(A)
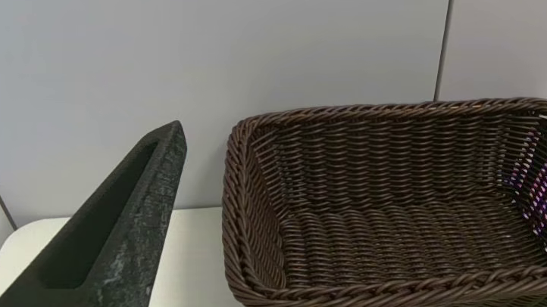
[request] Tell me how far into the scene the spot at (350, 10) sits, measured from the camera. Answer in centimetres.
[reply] 38.2
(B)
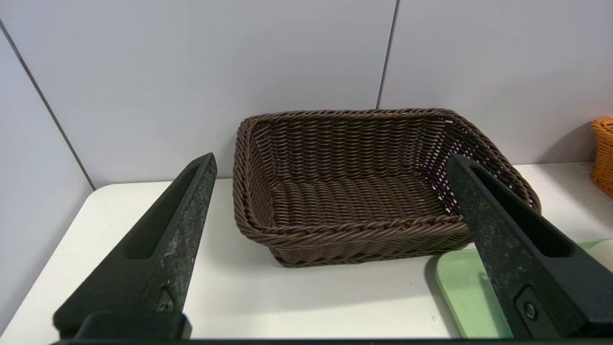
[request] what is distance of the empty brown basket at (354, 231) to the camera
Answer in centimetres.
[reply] 27.0
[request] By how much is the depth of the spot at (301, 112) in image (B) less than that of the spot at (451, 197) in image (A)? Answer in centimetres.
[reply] 6.3
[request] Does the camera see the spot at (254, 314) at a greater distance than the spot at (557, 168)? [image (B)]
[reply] Nope
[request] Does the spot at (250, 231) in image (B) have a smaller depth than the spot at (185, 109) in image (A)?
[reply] Yep
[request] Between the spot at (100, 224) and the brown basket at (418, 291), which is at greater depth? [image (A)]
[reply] brown basket at (418, 291)
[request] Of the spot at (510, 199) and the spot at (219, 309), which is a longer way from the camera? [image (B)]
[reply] spot at (219, 309)
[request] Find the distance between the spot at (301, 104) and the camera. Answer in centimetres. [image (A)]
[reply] 43.4
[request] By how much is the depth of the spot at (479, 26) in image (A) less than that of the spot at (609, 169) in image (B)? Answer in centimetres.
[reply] 6.5
